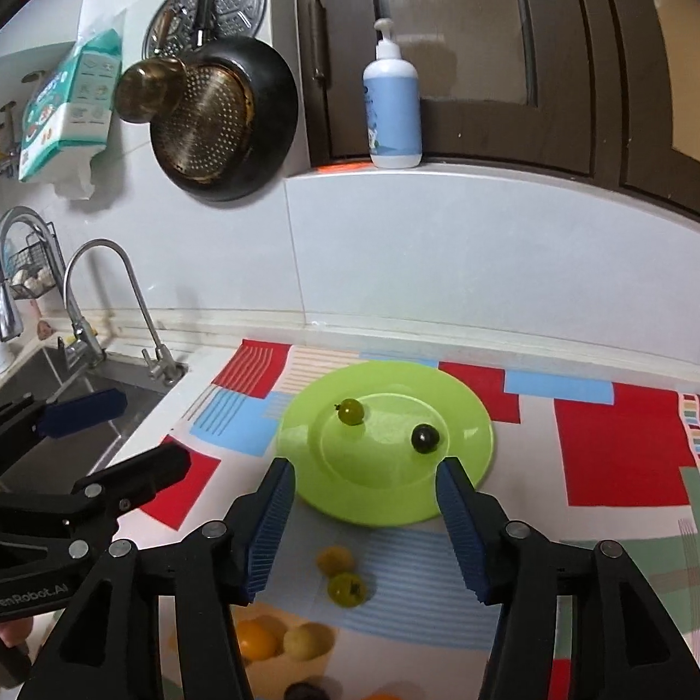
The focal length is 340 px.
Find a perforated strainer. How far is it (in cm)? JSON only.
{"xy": [202, 125], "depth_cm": 26.8}
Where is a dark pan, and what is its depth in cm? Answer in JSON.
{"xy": [230, 119], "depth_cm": 26.1}
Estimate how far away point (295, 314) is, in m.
0.460
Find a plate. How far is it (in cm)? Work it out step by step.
Position in the image: (306, 436)
Edges: (275, 436), (493, 452)
Apparent span = sqrt((493 - 275)^2 + (452 - 436)^2) = 219 px
Real span ≈ 21.7 cm
Distance from the camera = focal length * real span / apparent span = 340 * 21.7 / 219 = 33.7 cm
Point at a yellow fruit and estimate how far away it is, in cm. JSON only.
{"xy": [347, 589], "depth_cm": 20.4}
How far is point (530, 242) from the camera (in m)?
0.313
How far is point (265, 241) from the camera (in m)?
0.399
